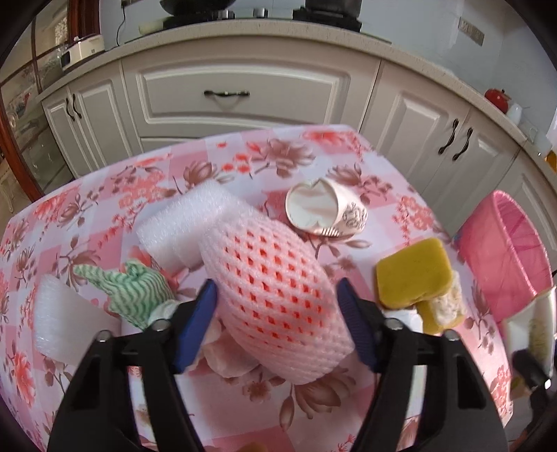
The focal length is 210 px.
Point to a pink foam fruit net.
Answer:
(274, 296)

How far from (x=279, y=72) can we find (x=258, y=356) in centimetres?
54.7

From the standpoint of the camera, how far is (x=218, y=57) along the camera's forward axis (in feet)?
1.290

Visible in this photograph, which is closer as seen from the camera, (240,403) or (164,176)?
(240,403)

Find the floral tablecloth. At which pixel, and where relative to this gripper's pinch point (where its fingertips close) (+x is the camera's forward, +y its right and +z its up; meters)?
[243,163], offset (0.144, -0.045, 0.122)

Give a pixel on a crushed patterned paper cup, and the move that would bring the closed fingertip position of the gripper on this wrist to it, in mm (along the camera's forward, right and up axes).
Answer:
(327, 208), offset (45, 42, 52)

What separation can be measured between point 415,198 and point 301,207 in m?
0.201

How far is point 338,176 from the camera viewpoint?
0.274 metres

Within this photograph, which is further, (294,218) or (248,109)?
(248,109)

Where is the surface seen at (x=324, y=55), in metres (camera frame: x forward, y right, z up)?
(0.360, 0.108, 0.391)

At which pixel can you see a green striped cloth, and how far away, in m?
(136, 296), 0.102 m

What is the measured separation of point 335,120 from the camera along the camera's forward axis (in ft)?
1.633

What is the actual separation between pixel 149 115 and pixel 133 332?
694mm

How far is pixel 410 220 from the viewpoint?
24.0 centimetres

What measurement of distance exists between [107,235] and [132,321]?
0.431 ft

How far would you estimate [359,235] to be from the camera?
21.9 cm

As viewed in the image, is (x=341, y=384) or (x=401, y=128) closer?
(x=341, y=384)

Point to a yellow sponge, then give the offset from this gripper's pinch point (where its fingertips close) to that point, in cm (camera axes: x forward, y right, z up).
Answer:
(414,278), offset (1.7, 11.3, -0.6)

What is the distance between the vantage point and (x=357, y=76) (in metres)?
0.386

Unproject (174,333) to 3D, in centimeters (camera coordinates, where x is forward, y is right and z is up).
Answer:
(6.9, -4.0, -4.1)

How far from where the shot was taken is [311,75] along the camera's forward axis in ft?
1.349

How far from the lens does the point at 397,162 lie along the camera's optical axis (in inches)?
21.72
